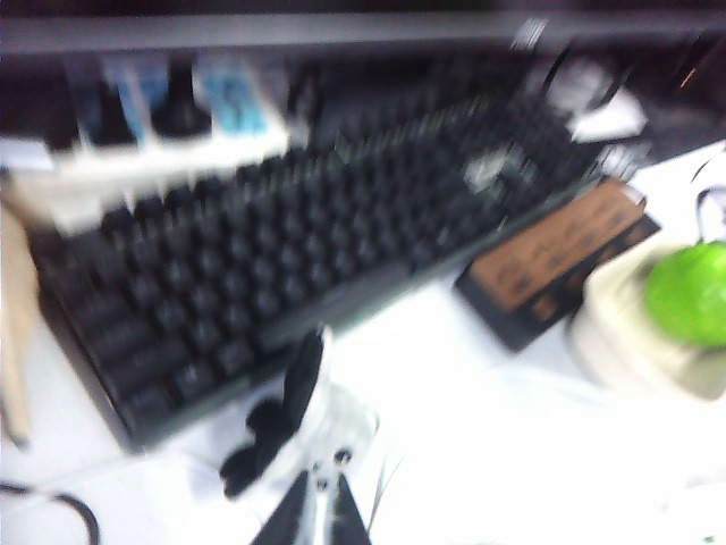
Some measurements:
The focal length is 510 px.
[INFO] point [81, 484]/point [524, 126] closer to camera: point [81, 484]
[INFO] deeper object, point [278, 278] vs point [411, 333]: point [411, 333]
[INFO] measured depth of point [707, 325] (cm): 37.9
